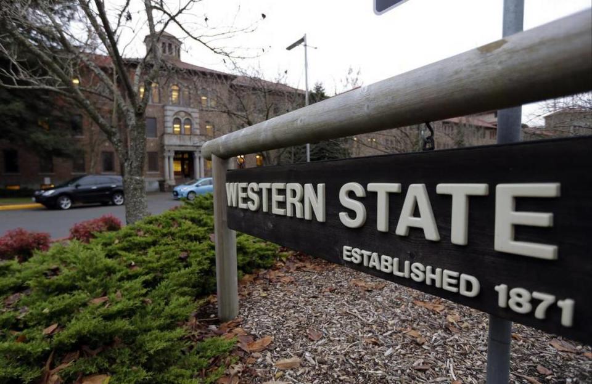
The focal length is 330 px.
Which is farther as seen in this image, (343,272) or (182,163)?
(182,163)

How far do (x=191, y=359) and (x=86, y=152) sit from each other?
25.3 meters

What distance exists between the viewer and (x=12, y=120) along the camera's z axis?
17859 millimetres

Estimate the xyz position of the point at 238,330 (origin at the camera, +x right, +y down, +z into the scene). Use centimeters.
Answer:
(-46, 113, 270)

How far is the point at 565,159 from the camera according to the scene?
0.83 m

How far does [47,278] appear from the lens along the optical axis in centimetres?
277

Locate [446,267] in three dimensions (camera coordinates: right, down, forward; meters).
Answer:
(0.51, 0.26, 1.13)

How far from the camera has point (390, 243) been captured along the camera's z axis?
52.2 inches

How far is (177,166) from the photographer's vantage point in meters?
32.0

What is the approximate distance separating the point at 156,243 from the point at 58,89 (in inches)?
177

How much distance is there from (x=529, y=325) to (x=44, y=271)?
12.5 feet

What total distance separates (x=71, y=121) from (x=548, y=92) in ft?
84.9

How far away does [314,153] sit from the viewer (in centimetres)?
1334

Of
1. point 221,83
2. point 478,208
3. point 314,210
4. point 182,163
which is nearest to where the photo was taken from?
point 478,208

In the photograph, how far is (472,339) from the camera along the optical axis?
7.59 ft

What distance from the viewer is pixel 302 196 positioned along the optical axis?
1844 mm

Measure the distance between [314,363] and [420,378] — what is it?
659 mm

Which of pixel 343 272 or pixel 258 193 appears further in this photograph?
pixel 343 272

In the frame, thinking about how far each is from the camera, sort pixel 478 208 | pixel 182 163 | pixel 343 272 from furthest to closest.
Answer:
pixel 182 163
pixel 343 272
pixel 478 208

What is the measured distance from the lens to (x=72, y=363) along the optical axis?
1.80 m

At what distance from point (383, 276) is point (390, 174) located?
43 cm

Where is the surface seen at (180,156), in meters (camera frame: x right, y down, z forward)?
(-11.10, -3.43, 31.75)

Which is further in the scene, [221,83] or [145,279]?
[221,83]
